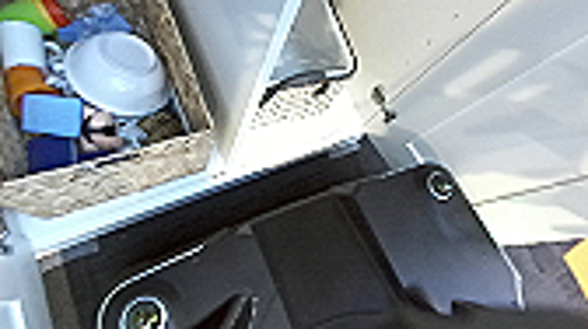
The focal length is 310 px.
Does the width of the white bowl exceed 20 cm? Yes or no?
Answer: no
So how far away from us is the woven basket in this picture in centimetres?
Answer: 46.7
